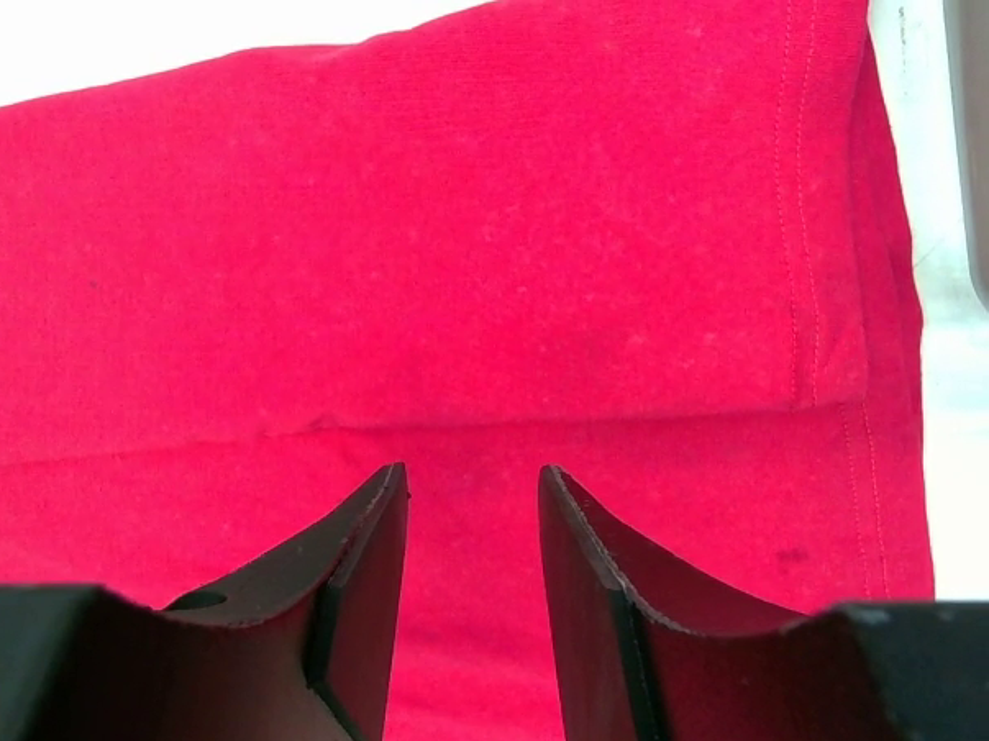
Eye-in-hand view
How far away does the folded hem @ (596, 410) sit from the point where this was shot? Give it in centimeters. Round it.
22

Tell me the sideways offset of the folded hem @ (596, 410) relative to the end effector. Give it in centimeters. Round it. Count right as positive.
4

